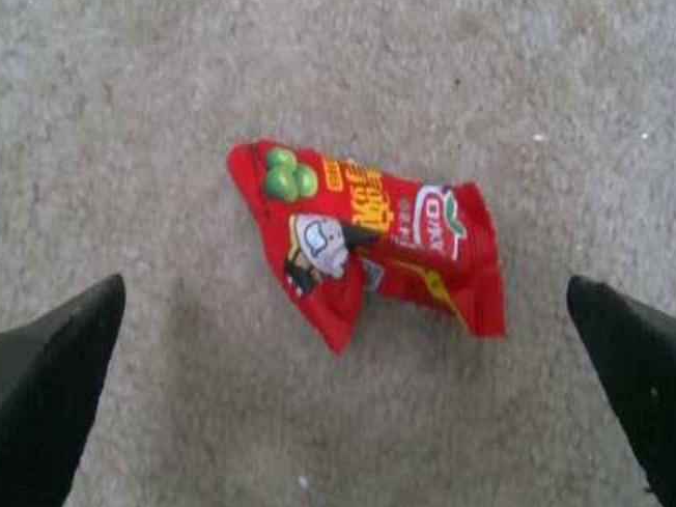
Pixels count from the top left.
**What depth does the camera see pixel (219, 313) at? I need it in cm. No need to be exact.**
15

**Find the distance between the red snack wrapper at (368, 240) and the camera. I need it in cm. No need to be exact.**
14

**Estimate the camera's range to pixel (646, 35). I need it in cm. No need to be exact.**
17

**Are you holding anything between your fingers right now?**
No, nothing is gripped.

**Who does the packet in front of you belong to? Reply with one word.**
Unknown

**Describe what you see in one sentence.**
A small red packet with yellow lettering, green round fruits and a cartoon figure printed on it lies on a speckled grey-beige surface, with a dark gripper finger on either side.

